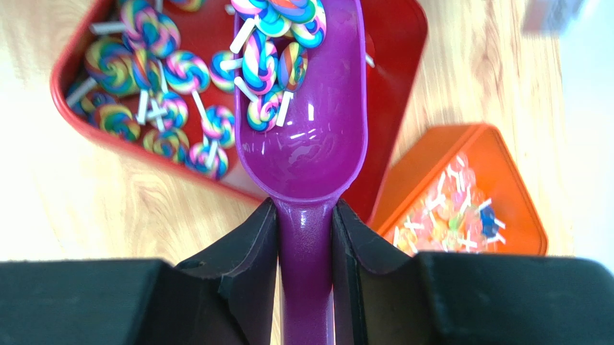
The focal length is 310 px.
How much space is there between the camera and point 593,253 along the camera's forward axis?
452 millimetres

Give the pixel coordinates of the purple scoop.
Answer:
[310,136]

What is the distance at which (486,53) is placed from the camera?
35.5 cm

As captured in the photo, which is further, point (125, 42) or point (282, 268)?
point (125, 42)

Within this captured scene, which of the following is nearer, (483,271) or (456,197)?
(483,271)

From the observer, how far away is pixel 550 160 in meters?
0.426

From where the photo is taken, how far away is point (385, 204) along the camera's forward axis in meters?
0.264

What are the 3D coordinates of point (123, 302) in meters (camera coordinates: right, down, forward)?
(-0.018, 0.013, 0.031)

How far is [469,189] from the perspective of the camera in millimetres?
345

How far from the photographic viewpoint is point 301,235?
4.62 inches

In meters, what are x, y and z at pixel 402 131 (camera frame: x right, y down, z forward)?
(0.100, -0.040, 0.310)

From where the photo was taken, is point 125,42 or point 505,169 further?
point 505,169

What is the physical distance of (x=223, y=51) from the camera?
22.6 cm

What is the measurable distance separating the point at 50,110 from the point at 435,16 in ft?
1.127

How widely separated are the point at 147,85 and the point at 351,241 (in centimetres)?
17.5

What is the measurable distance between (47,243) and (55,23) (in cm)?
13.7

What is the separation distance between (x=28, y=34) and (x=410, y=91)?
10.09 inches

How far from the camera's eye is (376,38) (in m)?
0.270
